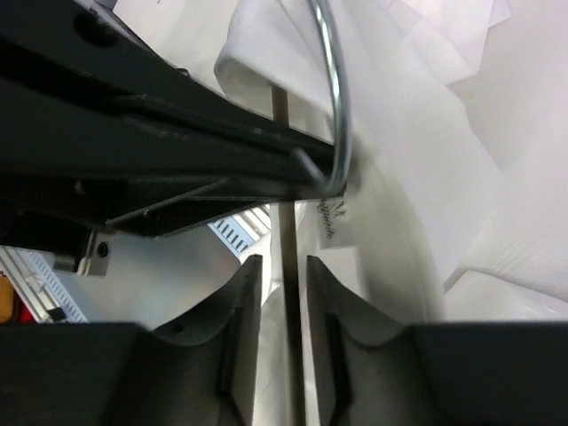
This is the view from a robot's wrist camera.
Operator: Taking depth into account, what's the distance between the surface at (208, 205) and the surface at (130, 101)?
[A] 8.1cm
[B] 5.1cm
Robot: B
Operator: Quick one: the surface at (130, 101) nearer the lens than the surface at (91, 270)?
[A] Yes
[B] No
Robot: A
Operator: In three-dimensional space, how far apart are the surface at (240, 380) and the surface at (211, 95)?
[A] 7.4cm
[B] 4.6cm
Robot: A
Operator: the surface at (234, 170) further from lens than the surface at (282, 40)
[A] No
[B] Yes
Robot: A
Operator: hey which is further back, the surface at (211, 95) or the surface at (208, 205)
[A] the surface at (208, 205)
[B] the surface at (211, 95)
Robot: A
